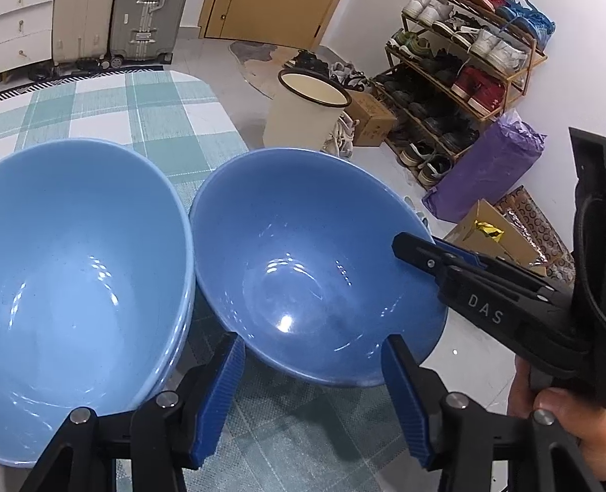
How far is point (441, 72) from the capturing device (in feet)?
4.68

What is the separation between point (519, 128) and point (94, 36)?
2.38m

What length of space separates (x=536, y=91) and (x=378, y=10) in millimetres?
1455

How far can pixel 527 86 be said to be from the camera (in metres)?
1.25

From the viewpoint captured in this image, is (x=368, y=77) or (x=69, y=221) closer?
(x=69, y=221)

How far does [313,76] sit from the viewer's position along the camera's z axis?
4.115ft

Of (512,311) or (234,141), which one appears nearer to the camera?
(512,311)

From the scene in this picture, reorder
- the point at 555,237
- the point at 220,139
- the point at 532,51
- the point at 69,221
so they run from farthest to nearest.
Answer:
the point at 555,237, the point at 532,51, the point at 220,139, the point at 69,221

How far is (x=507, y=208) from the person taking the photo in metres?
1.51

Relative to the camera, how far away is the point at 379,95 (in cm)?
185.0

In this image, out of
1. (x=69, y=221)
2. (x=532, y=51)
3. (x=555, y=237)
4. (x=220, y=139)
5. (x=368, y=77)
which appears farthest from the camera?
(x=368, y=77)

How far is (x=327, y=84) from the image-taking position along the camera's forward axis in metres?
1.25

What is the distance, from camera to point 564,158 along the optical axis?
120.6 centimetres

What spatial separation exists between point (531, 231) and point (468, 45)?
109.1 centimetres

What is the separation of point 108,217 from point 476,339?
143.2 centimetres

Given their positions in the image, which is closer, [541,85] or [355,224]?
[355,224]

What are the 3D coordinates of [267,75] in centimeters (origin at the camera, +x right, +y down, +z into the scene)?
(-25.4, -118.5, 189.8)

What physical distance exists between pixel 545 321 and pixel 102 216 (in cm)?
25.0

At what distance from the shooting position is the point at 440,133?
156.0cm

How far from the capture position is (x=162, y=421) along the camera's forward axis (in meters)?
0.06

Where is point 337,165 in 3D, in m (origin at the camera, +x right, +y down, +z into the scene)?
(0.021, -0.050, 0.188)

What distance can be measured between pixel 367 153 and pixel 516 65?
1034 mm

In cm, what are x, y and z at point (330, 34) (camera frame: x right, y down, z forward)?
(24.7, -206.4, 247.3)
